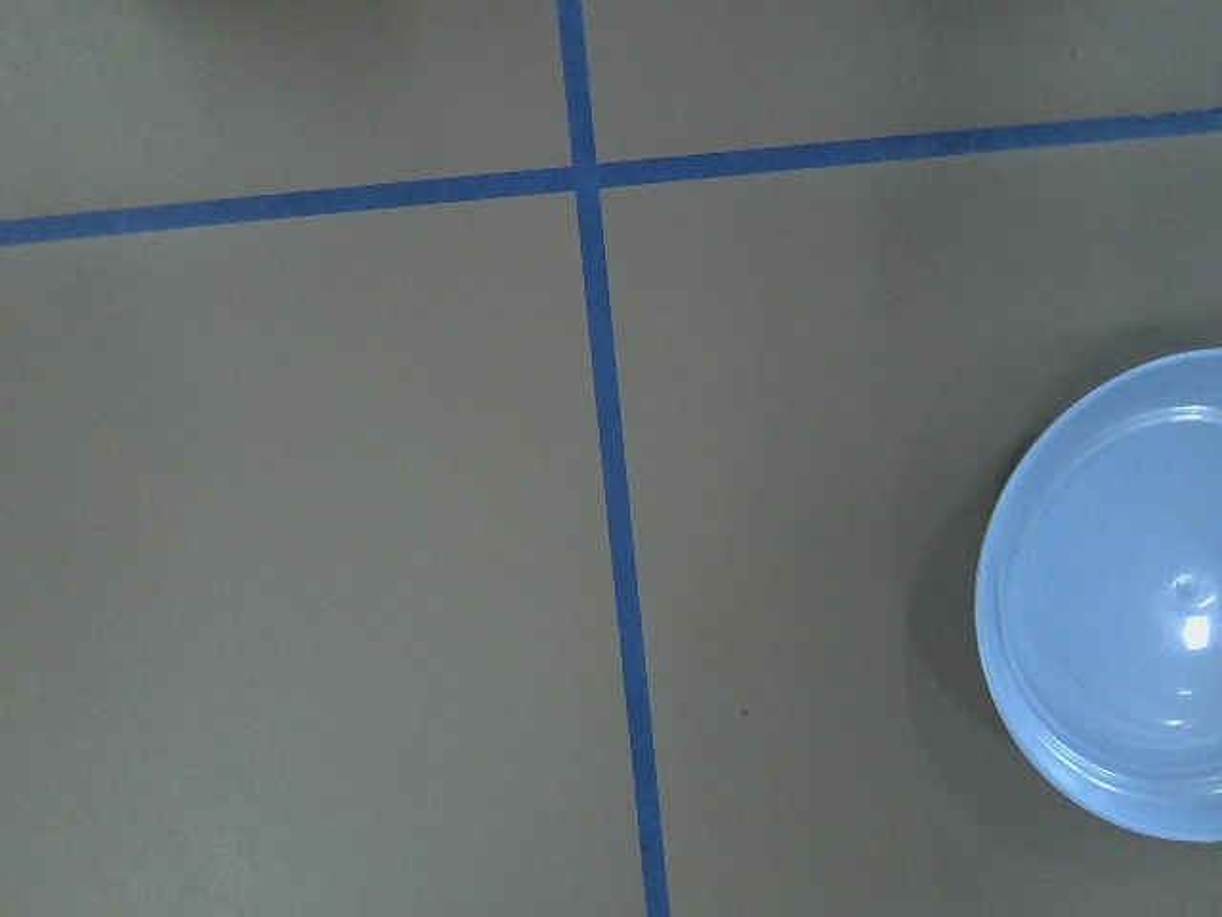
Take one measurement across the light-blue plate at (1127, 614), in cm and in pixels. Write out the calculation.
Physical span ≈ 17.7 cm
Opposite edges: (1097, 388), (1097, 814)
Span in the image = 814 - 388 = 426 px
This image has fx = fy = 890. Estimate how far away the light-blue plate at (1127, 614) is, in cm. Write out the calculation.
Depth = focal length × physical span / span in the image = 890 × 17.7 / 426 = 37.0 cm
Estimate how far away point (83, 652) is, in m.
0.372
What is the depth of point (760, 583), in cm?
37.8
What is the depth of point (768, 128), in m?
0.362
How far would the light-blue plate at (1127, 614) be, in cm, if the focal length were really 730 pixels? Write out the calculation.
Depth = focal length × physical span / span in the image = 730 × 17.7 / 426 = 30.3 cm
